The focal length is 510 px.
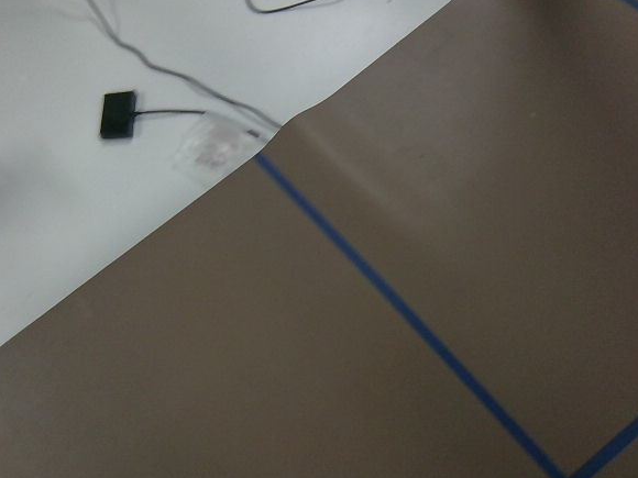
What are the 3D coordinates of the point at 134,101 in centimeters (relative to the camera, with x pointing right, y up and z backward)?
(-23.6, 17.6, -65.4)

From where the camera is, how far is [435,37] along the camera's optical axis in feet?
1.836

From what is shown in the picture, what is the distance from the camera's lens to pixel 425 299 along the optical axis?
44.7 centimetres

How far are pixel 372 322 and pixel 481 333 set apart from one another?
0.301 ft

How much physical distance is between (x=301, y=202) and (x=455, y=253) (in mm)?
150

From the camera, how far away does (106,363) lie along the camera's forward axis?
0.469m

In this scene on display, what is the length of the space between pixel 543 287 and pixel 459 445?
151 mm

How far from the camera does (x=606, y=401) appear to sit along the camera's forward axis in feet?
1.303

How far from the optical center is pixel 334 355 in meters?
0.440

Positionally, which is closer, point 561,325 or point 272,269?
point 561,325

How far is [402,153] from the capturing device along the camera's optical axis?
19.92 inches

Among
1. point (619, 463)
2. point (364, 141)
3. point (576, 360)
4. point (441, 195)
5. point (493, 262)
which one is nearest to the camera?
point (619, 463)

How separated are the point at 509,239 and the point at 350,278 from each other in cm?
14.6

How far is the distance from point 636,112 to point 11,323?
2.109ft

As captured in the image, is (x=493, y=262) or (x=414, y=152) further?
(x=414, y=152)

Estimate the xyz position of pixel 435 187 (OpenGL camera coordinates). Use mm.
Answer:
(110, 49, -486)

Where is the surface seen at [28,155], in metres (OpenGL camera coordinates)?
(-0.361, 0.104, -0.632)

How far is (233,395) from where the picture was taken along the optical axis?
1.440 feet

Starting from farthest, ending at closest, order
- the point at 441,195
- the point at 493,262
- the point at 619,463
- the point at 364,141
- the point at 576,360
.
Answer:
the point at 364,141
the point at 441,195
the point at 493,262
the point at 576,360
the point at 619,463

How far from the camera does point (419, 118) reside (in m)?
0.520

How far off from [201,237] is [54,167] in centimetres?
24.5

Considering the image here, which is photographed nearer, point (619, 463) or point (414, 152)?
point (619, 463)

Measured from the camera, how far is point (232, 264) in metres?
0.486
